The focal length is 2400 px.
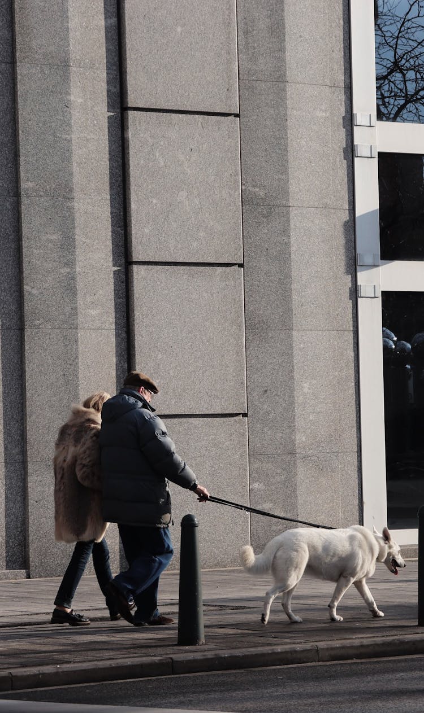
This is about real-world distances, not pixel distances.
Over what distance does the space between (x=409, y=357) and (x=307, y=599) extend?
8469 millimetres

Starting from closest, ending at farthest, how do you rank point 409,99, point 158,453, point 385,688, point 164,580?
point 385,688 < point 158,453 < point 164,580 < point 409,99

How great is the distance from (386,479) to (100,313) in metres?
4.59

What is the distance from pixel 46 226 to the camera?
2464cm

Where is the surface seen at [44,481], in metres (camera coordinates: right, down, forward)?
(-1.69, 1.27, 24.33)

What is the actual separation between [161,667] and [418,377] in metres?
14.7

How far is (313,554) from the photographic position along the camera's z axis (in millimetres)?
17078

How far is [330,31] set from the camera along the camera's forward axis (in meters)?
27.7

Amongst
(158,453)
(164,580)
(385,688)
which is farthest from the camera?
(164,580)

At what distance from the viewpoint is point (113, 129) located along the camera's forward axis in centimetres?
2555

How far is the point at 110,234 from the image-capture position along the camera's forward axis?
82.9 ft

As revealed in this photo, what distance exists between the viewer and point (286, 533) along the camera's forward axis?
17.0 metres

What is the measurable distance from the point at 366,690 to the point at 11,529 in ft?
39.0

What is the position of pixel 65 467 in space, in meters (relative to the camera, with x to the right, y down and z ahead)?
(-1.08, 0.82, 17.72)

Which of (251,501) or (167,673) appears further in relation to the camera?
(251,501)

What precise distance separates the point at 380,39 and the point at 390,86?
56cm

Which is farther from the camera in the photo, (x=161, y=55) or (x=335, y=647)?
(x=161, y=55)

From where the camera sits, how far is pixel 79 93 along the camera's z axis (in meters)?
25.1

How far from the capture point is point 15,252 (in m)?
24.7

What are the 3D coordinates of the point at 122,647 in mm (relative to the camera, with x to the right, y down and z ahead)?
(-558, 1825, 15047)

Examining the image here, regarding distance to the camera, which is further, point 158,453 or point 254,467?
point 254,467

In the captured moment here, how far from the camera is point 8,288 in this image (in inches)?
965

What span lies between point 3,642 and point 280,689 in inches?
123
